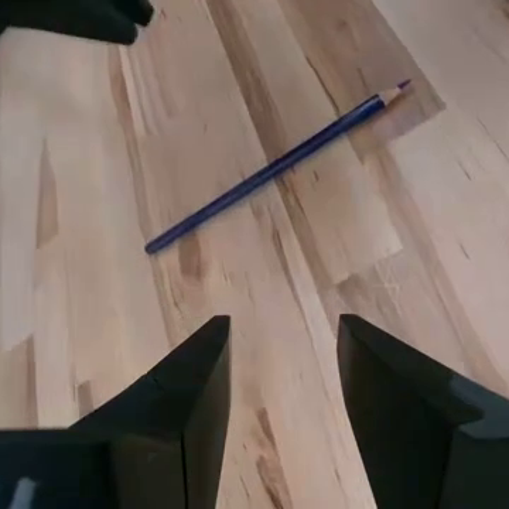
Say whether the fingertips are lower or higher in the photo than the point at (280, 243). The fingertips are lower in the photo.
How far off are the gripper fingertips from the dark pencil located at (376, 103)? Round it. The gap is 6in.
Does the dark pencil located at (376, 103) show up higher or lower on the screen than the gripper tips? In the photo, the dark pencil located at (376, 103) appears higher than the gripper tips.
